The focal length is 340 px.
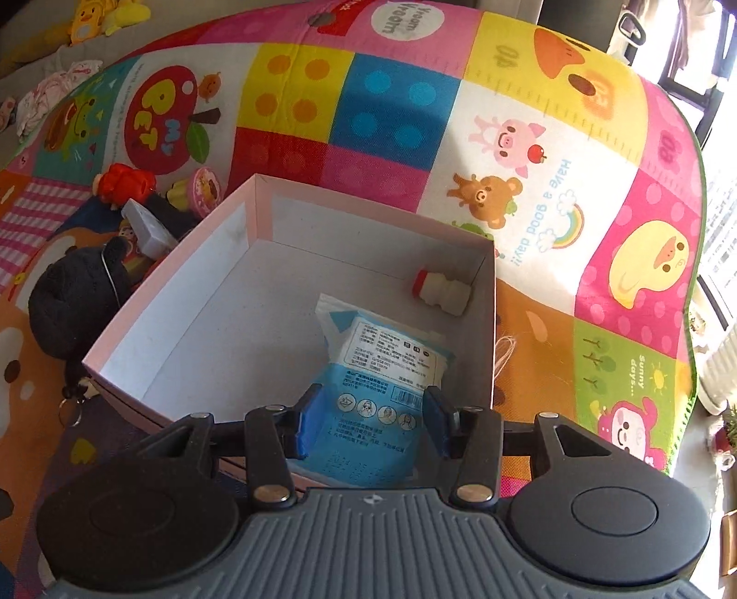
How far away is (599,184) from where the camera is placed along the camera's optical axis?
27.3 cm

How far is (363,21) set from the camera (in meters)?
0.250

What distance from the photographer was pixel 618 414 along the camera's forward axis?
0.289 meters

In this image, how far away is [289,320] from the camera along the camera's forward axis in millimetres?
246

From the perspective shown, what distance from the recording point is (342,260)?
0.957 feet

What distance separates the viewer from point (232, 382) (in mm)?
204

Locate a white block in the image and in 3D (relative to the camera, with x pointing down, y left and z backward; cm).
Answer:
[148, 228], at (-6.4, 17.6, -22.1)

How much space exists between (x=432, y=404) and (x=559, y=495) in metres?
0.069

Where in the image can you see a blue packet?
(383,364)

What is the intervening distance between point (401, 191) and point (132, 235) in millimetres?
256

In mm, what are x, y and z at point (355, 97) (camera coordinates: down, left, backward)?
(-195, 16, -270)

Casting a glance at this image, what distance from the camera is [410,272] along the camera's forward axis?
0.928 feet

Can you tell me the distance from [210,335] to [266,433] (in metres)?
0.169

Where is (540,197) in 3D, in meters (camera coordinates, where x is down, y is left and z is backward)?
(-0.111, -0.164, -0.295)

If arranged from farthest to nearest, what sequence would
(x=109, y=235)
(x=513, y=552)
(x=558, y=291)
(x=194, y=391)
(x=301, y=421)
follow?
(x=558, y=291)
(x=109, y=235)
(x=194, y=391)
(x=301, y=421)
(x=513, y=552)

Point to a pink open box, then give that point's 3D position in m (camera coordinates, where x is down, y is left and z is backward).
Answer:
(184, 295), at (-0.011, 0.127, -0.208)

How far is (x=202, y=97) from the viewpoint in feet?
0.908

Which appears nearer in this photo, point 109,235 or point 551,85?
point 551,85

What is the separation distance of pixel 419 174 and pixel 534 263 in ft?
0.502

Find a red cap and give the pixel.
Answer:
[420,283]

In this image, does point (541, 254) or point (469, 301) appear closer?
point (469, 301)
